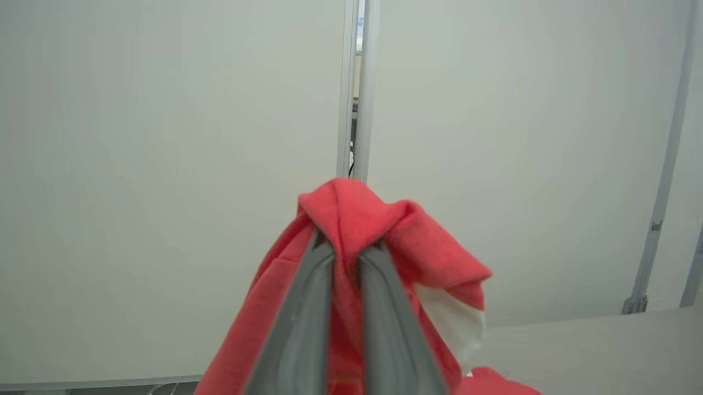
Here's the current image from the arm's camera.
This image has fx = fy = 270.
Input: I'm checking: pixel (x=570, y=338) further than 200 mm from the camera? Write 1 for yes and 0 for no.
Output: 1
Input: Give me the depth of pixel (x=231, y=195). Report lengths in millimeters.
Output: 604
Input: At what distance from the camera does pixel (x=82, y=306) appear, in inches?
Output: 22.9
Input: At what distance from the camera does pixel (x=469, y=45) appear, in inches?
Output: 24.9
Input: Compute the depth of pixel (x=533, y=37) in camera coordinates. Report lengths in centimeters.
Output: 65.2
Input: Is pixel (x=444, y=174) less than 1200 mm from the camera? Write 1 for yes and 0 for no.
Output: 1
